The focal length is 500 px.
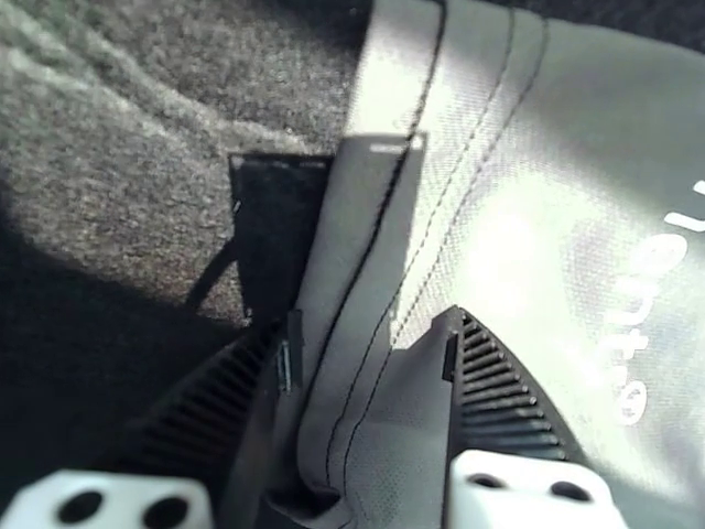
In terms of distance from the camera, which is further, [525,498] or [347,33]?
[347,33]

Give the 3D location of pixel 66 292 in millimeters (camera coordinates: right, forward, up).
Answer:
(-70, 129, -9)

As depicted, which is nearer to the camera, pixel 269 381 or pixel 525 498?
pixel 525 498

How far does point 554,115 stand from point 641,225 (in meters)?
0.04

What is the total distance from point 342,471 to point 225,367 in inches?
2.63

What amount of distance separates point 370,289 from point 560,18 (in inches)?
3.11

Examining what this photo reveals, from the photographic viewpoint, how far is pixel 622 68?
0.400 ft

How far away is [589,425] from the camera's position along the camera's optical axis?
149 millimetres

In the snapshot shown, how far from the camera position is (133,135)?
0.378ft

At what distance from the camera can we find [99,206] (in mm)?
121

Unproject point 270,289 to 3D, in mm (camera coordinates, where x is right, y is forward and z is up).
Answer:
(-19, 134, -9)

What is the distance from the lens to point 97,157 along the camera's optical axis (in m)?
0.12

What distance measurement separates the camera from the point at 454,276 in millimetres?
130

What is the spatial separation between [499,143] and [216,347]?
92mm

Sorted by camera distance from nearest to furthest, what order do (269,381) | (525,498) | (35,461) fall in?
(525,498)
(269,381)
(35,461)

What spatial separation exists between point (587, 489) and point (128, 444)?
0.230 feet

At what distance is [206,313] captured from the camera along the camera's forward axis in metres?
0.14

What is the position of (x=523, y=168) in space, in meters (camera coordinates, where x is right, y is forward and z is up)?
(0.045, 0.124, 0.022)

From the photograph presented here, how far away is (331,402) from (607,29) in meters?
0.12

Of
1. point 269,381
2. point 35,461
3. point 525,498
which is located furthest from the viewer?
point 35,461

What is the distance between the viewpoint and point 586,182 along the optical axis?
0.13 meters

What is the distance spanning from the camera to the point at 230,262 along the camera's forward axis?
130mm

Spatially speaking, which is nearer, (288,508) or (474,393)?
(474,393)
